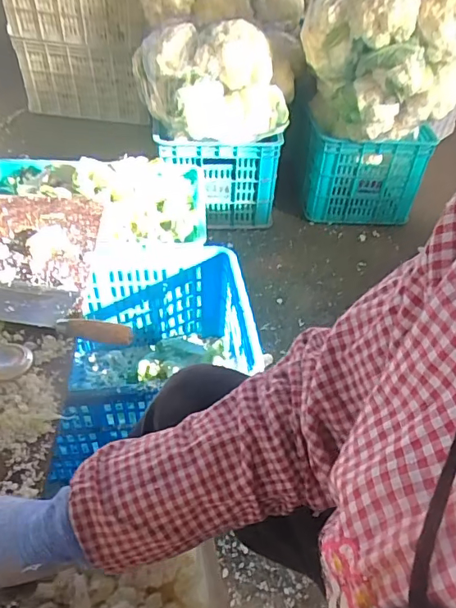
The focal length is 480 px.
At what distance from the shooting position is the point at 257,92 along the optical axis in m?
1.239

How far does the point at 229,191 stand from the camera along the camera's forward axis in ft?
4.545

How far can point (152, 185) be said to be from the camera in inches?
45.11

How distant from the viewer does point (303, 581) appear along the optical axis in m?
0.734

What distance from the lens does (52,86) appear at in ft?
5.654

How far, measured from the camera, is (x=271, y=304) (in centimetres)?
125.5

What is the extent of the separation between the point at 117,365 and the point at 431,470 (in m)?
0.925

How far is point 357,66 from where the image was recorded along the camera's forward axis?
3.820ft

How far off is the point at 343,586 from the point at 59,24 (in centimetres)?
176.3

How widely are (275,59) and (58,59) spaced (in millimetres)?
795

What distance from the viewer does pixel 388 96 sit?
119.7cm

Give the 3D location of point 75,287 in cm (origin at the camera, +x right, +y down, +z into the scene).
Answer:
(-22.8, -2.2, 73.4)

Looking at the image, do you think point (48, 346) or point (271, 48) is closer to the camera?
point (48, 346)

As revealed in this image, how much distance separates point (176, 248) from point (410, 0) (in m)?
0.750

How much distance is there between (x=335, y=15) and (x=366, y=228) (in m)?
0.606

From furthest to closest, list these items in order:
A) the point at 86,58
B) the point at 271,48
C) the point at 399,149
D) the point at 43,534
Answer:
1. the point at 86,58
2. the point at 399,149
3. the point at 271,48
4. the point at 43,534

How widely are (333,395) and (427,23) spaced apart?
1.077 metres

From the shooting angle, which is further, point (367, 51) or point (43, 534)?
point (367, 51)

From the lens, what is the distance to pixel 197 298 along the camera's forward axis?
103.8 cm

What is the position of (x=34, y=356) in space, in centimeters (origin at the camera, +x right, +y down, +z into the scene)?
(-24.8, 6.9, 61.6)

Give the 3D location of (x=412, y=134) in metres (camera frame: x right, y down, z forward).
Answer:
(0.511, -0.459, 1.368)

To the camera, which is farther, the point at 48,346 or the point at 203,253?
the point at 203,253

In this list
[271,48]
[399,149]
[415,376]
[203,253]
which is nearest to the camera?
[415,376]
